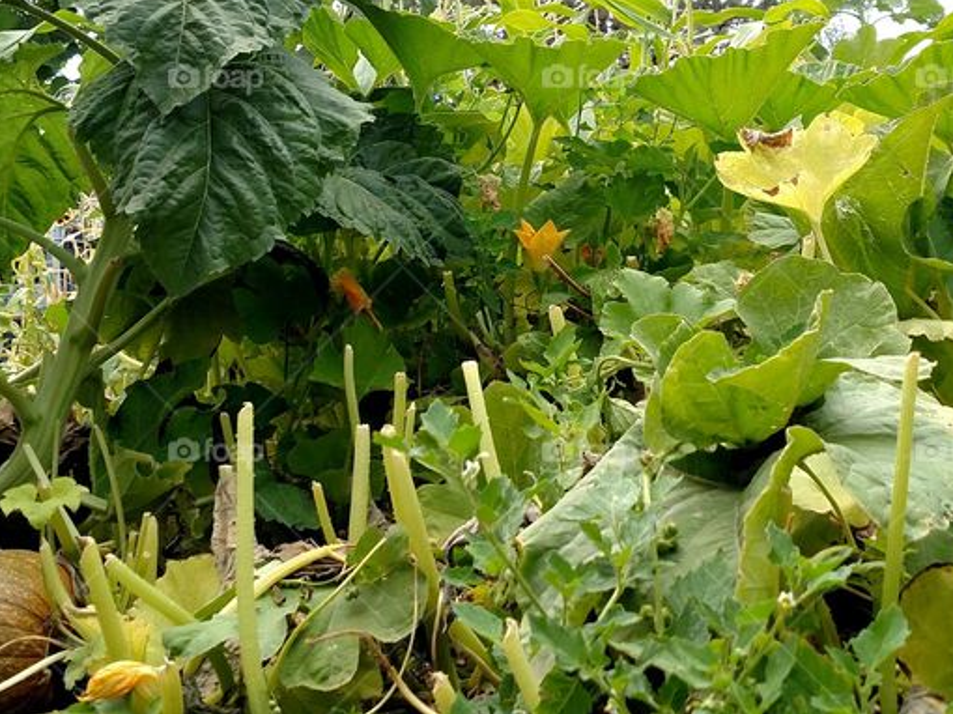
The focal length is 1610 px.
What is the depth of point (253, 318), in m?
2.04
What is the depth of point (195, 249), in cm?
170.7
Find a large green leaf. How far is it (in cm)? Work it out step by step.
Location: (219, 161)
Opposite edges: (114, 191), (365, 120)
Apparent size = sqrt((365 - 114)**2 + (191 - 120)**2) = 261 px
True size ~ 28.2 cm
Distance from the camera = focal length * true size / apparent size = 1610 * 28.2 / 261 = 174.0 cm
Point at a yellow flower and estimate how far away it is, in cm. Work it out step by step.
Location: (798, 163)
Opposite edges: (722, 182), (875, 144)
Apparent size = sqrt((875 - 722)**2 + (182 - 144)**2) = 158 px
True size ~ 14.7 cm
Distance from the camera = focal length * true size / apparent size = 1610 * 14.7 / 158 = 149.8 cm
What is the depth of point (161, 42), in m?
1.65
